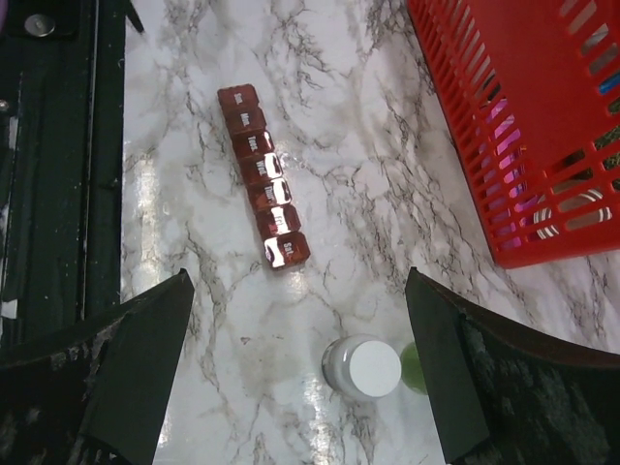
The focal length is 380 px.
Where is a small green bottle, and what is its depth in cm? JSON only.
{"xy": [410, 358], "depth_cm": 34.6}
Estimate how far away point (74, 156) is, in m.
0.377
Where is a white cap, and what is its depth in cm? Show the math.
Location: (375, 362)
Opposite edges: (374, 341), (374, 396)
Size in the image = 396 - 341 = 55 px
Physical size ≈ 3.8 cm
Depth = focal length * physical size / size in the image = 380 * 3.8 / 55 = 26.3 cm
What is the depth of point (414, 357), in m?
0.342
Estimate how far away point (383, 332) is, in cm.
36.7
